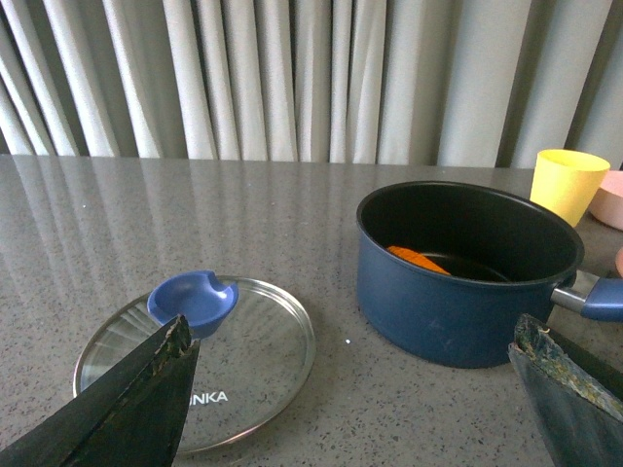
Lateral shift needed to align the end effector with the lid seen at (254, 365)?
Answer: left: 5.0 centimeters
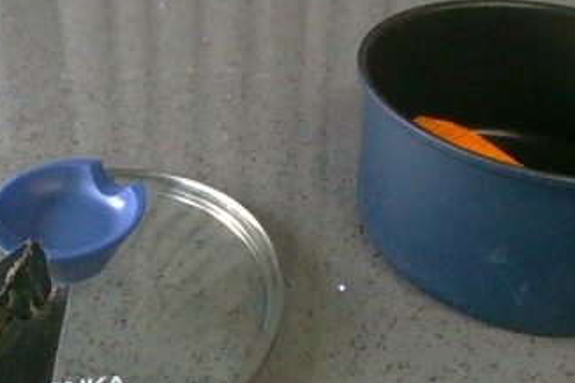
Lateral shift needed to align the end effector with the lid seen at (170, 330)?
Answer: left: 4.9 centimeters
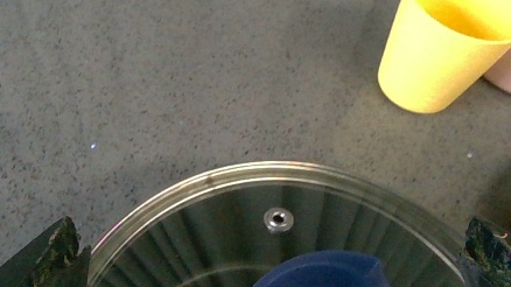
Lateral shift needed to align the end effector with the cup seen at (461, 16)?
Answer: right: 15.9 centimeters
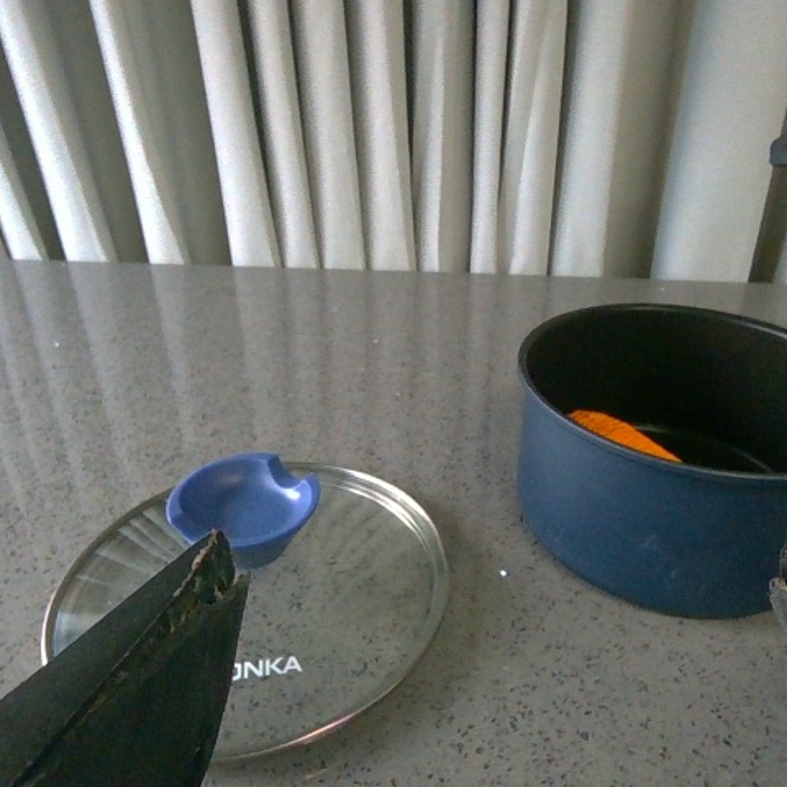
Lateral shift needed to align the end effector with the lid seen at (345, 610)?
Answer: left: 4.9 centimeters
